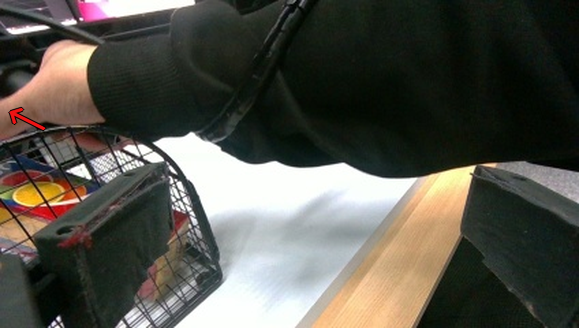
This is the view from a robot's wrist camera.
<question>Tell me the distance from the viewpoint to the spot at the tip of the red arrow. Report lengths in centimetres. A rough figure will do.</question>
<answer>Somewhere near 17 cm.</answer>
